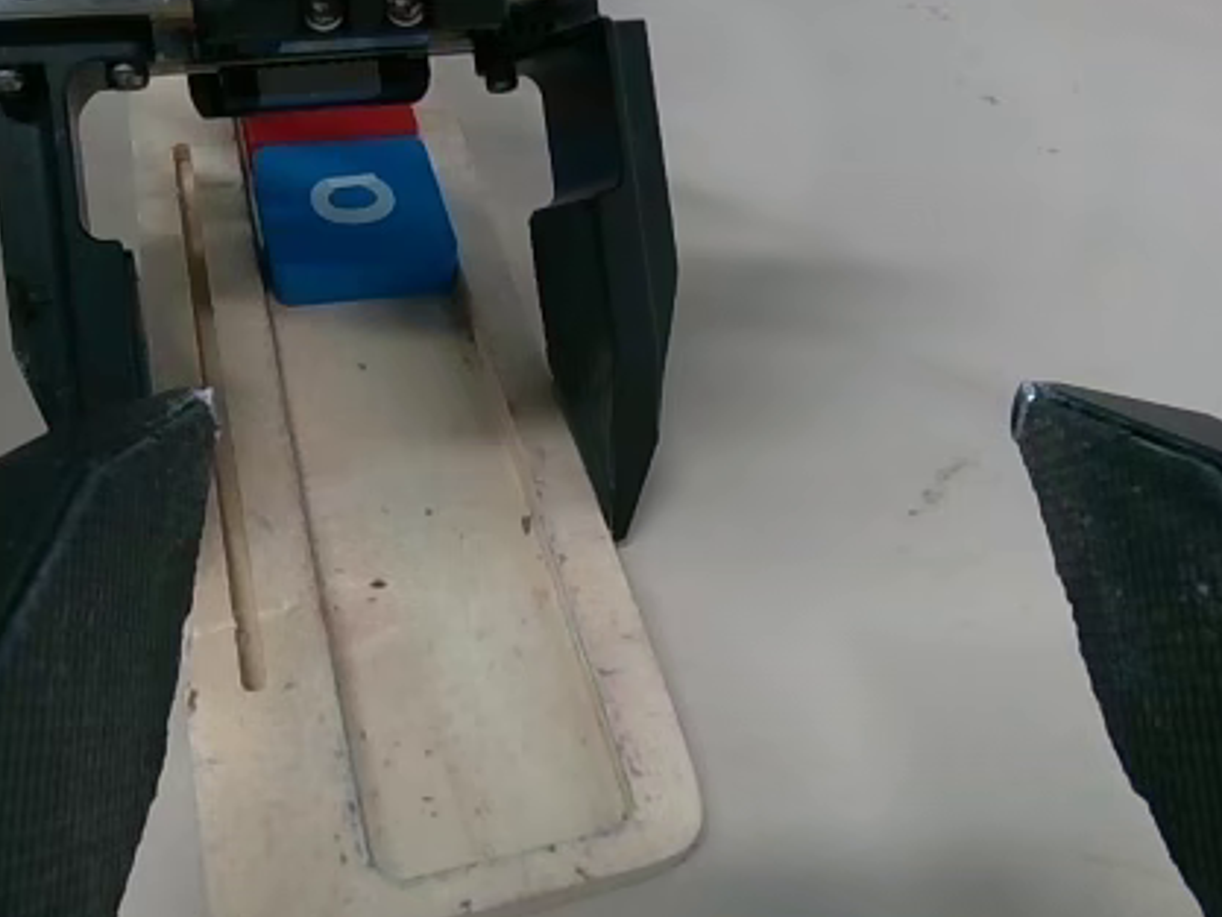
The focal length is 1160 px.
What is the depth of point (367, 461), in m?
0.169
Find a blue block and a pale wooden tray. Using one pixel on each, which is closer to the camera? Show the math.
Blue block: pixel (350, 215), depth ~ 19.2 cm
Pale wooden tray: pixel (441, 742), depth ~ 14.3 cm
Depths: 14.3 < 19.2
Answer: pale wooden tray
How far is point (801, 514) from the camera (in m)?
0.170
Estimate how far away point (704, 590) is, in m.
0.161
